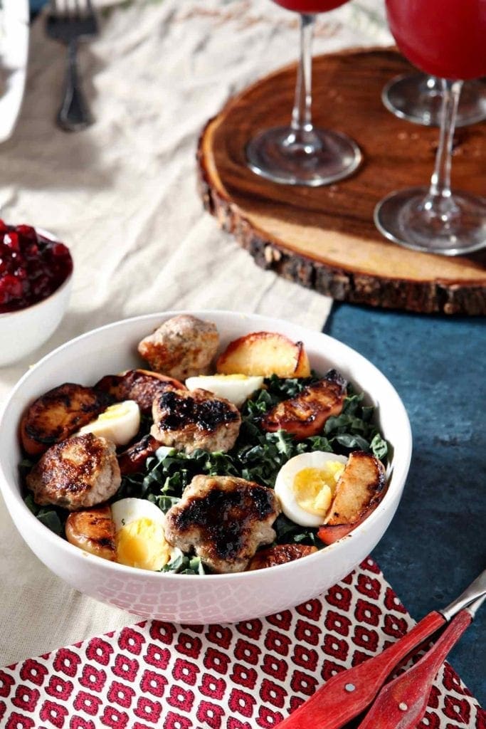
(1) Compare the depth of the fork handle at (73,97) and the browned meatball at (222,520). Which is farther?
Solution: fork handle
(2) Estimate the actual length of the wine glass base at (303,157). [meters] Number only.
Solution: 0.09
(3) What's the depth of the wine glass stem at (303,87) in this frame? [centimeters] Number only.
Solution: 111
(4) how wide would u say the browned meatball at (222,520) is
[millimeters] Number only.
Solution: 60
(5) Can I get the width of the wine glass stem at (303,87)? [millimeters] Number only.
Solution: 11
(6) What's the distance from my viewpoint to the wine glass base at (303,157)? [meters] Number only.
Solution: 1.12
